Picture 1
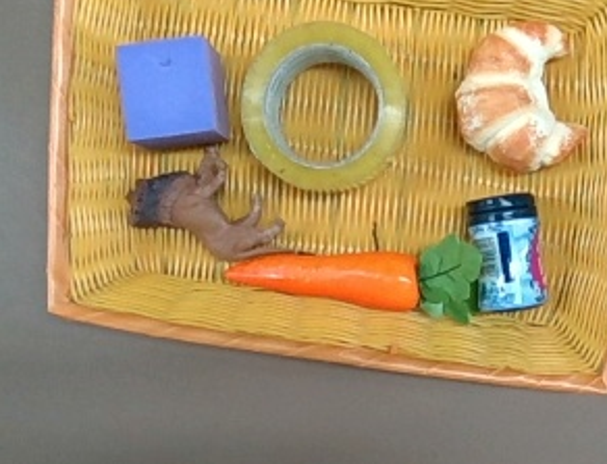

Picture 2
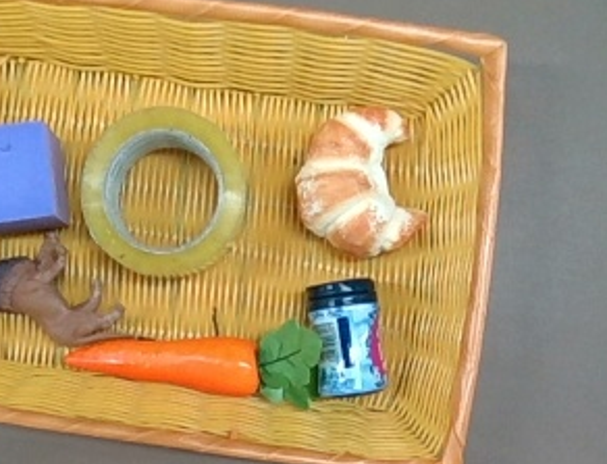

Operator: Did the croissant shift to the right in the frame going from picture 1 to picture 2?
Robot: no
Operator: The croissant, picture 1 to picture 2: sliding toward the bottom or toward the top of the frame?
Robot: toward the bottom
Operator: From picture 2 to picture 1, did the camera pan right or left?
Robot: left
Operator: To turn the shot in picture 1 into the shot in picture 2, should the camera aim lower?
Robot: no
